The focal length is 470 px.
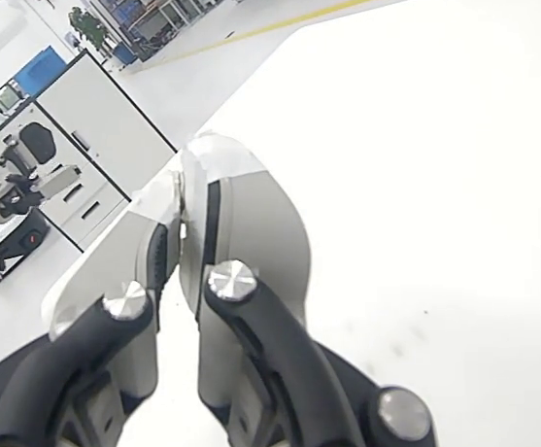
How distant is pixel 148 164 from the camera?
8.052 ft

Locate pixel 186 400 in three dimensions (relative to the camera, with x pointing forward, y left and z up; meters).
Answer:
(0.335, 0.058, -0.124)

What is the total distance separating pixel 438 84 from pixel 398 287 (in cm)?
20.6

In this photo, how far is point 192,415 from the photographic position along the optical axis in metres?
0.324

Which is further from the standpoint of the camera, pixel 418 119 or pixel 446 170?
pixel 418 119

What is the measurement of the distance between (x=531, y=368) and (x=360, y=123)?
0.273 meters

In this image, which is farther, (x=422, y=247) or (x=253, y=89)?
(x=253, y=89)

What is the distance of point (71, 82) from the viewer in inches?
85.82

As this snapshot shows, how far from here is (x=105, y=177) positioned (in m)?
2.358

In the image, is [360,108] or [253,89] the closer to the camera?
[360,108]

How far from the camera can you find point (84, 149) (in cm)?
227.1

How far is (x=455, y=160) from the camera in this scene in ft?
1.131

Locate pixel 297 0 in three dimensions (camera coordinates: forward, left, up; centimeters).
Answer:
(397.5, -25.4, 191.2)

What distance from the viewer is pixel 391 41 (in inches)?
20.79

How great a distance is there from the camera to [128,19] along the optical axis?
5.512m

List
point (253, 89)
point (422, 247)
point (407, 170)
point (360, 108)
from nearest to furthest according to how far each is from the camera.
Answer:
point (422, 247) < point (407, 170) < point (360, 108) < point (253, 89)

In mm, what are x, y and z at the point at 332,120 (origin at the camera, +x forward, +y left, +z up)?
(486, -61, 104)

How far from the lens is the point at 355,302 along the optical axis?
12.23 inches

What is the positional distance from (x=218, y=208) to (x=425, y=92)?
0.362 meters

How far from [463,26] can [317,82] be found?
16.9 centimetres

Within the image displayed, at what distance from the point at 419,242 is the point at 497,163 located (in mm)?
70

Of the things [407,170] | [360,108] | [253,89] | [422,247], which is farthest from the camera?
[253,89]

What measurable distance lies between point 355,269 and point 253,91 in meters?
0.437
